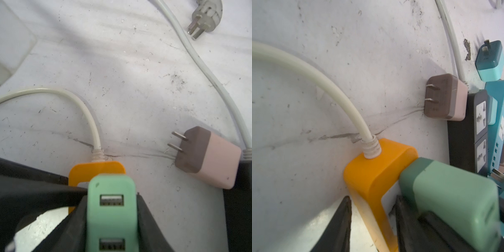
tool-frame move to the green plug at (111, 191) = right by 0.1 cm, then up by 2.2 cm, then back by 1.0 cm
